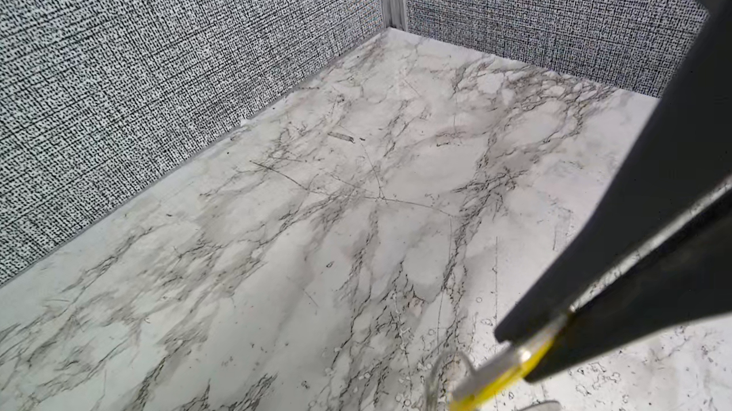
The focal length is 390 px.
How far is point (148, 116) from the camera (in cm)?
50.3
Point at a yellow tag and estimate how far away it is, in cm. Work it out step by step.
Location: (491, 385)
Opposite edges: (449, 407), (560, 330)
Apparent size = sqrt((560 - 449)^2 + (407 - 330)^2) = 135 px
Real size ≈ 3.0 cm
Depth = focal length * real size / apparent size = 390 * 3.0 / 135 = 8.7 cm
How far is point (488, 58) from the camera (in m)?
0.64
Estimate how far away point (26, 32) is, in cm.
39.2
